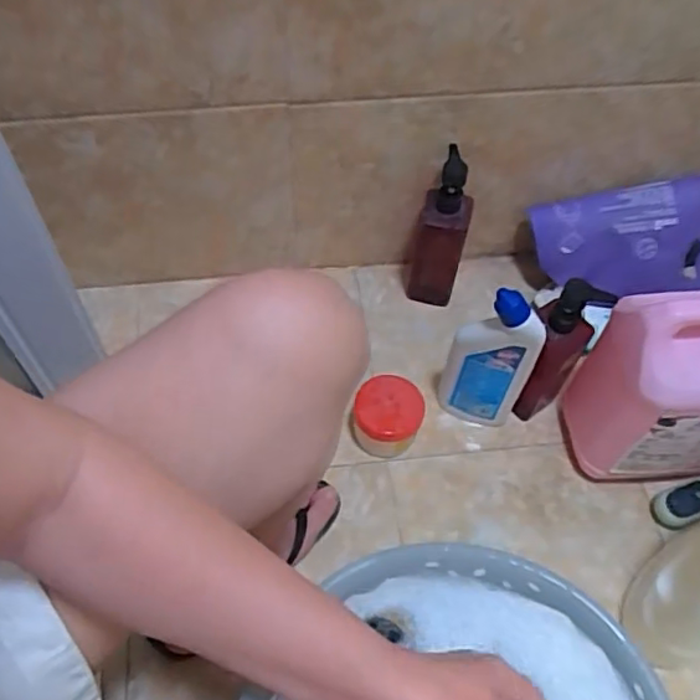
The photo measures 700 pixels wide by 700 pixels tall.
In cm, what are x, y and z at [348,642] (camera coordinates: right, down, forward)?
(-0.1, 14.3, 34.2)

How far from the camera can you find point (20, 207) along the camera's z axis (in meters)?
0.454

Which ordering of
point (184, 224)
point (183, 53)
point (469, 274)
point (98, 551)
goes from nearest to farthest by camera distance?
point (98, 551) → point (183, 53) → point (184, 224) → point (469, 274)

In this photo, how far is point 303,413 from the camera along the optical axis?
37.8cm

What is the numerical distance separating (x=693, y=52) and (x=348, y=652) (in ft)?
1.934

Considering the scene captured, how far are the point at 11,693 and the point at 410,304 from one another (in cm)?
55.3

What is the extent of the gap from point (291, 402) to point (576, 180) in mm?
520

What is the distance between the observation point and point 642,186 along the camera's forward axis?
2.426 feet

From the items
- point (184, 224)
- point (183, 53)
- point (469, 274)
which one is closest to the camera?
point (183, 53)

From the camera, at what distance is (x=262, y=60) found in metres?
0.542

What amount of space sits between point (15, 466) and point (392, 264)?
1.931 ft

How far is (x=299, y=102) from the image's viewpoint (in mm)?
594

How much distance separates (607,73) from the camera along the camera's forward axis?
0.635 meters

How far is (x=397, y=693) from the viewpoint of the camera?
34.5 cm

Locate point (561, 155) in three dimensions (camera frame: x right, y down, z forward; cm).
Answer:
(21.9, -20.1, 72.2)

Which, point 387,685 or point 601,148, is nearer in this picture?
point 387,685

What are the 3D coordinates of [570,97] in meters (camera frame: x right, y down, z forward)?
(0.206, -0.236, 0.652)

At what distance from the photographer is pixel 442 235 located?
0.710 meters

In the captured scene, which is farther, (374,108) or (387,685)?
(374,108)

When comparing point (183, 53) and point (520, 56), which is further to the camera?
point (520, 56)

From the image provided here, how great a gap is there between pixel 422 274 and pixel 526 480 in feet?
0.816

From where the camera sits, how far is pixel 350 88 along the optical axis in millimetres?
592

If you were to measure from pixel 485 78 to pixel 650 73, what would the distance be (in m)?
0.159
